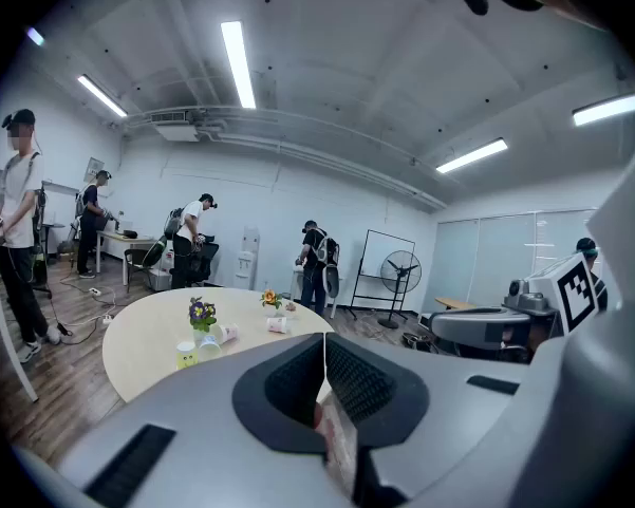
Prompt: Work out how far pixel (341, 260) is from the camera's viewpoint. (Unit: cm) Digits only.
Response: 315

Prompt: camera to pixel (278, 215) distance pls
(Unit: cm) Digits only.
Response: 292

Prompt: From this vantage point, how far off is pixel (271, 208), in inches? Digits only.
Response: 114

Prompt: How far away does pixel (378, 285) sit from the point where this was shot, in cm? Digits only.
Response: 318

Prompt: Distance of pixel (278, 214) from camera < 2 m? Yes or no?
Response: No

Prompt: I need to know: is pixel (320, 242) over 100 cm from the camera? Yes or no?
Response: Yes

